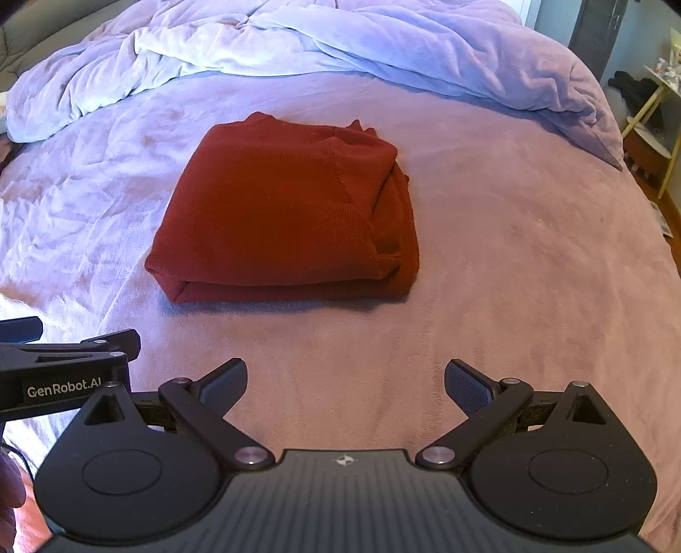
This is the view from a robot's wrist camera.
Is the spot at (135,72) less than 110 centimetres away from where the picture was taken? yes
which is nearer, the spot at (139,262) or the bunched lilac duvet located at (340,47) The spot at (139,262) is closer to the camera.
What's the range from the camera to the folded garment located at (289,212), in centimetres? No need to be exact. Somewhere near 24 centimetres.
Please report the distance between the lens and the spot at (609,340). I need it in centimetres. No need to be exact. It's roughly 24 centimetres from the lens.
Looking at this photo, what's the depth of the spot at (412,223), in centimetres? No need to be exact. Around 28 centimetres.
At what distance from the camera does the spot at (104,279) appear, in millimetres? It's about 281 millimetres away.
